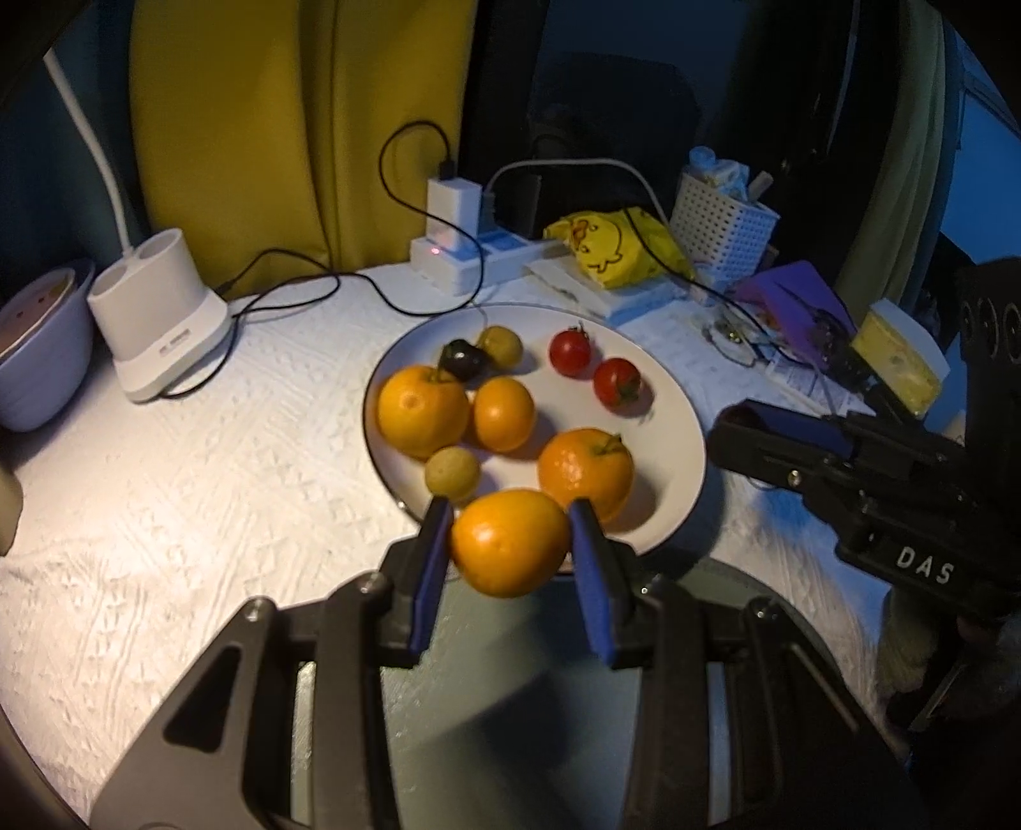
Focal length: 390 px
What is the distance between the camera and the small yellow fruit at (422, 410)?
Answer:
The small yellow fruit at (422, 410) appears at a camera distance of 16.5 cm.
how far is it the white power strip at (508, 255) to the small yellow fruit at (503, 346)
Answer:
As the crow flies, the white power strip at (508, 255) to the small yellow fruit at (503, 346) is 13.3 cm.
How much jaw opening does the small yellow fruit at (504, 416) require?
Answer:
The breadth of the small yellow fruit at (504, 416) is about 3.0 cm.
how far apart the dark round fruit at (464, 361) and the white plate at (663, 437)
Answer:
Straight-line distance, the dark round fruit at (464, 361) to the white plate at (663, 437): 12.2 cm.
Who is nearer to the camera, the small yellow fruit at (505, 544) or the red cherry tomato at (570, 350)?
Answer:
Of the red cherry tomato at (570, 350) and the small yellow fruit at (505, 544), the one nearer the lens is the small yellow fruit.
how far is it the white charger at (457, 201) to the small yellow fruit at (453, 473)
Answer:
The segment joining the white charger at (457, 201) and the small yellow fruit at (453, 473) has a length of 22.0 cm.
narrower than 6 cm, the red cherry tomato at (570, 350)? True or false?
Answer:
true
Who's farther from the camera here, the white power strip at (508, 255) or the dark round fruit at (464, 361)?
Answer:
Out of the white power strip at (508, 255) and the dark round fruit at (464, 361), the one further from the camera is the white power strip.
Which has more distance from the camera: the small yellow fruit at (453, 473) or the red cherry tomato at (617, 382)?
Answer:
In this photo, of the red cherry tomato at (617, 382) and the small yellow fruit at (453, 473), the more distant one is the red cherry tomato.
